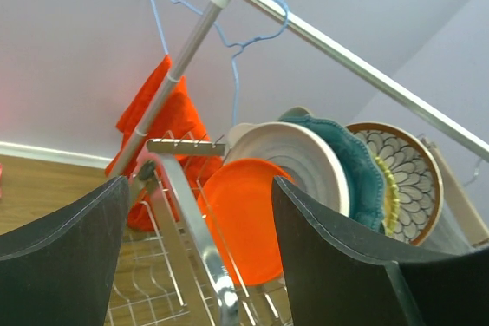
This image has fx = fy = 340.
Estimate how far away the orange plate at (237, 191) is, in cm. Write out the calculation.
True size ≈ 14.8 cm
Edge pixels: (236, 284), (246, 158)
Apparent size = sqrt((246 - 236)^2 + (284 - 158)^2) = 126 px
Distance from the camera = focal length * true size / apparent size = 340 * 14.8 / 126 = 39.9 cm
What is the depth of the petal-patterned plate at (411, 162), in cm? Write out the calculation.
True size ≈ 16.0 cm
Edge pixels: (383, 124), (428, 234)
Apparent size = sqrt((428 - 383)^2 + (234 - 124)^2) = 119 px
Distance from the camera = focal length * true size / apparent size = 340 * 16.0 / 119 = 45.7 cm
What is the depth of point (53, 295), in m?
0.081
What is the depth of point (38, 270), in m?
0.074
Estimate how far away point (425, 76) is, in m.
0.857
